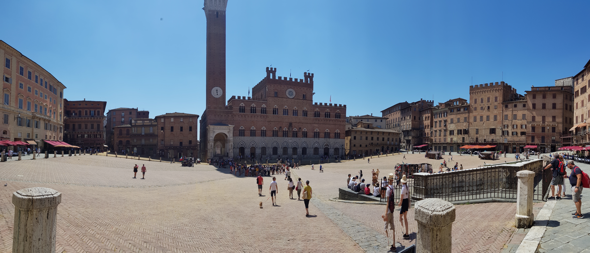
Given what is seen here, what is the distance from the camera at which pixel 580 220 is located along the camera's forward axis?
7.04m

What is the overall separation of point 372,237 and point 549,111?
6110cm

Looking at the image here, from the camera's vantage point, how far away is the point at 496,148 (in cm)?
5738

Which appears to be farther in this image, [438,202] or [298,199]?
[298,199]

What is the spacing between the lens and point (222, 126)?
5306cm

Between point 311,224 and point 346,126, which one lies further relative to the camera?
point 346,126

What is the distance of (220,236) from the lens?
8992mm

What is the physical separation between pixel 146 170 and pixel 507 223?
105 ft

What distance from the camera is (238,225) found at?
10164 millimetres

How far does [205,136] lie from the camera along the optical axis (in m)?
59.9

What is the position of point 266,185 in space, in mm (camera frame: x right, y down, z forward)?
(-2314, 4745, 23953)

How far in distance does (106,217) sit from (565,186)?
1524cm

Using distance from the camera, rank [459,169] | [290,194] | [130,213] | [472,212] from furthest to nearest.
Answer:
[459,169] → [290,194] → [130,213] → [472,212]

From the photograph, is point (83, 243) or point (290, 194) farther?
point (290, 194)

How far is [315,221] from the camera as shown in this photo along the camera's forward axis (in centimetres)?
1071

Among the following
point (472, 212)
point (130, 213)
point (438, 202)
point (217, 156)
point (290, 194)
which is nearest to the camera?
point (438, 202)

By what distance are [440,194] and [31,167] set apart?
26.4 metres

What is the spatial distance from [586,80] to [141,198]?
4841 cm

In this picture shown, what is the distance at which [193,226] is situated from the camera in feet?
32.9

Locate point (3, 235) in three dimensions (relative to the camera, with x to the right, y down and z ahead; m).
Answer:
(-7.31, 2.75, 7.52)

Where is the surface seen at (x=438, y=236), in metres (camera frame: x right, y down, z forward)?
(1.72, 1.32, 3.59)

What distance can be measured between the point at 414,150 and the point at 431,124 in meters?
7.88

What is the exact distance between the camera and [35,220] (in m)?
4.25
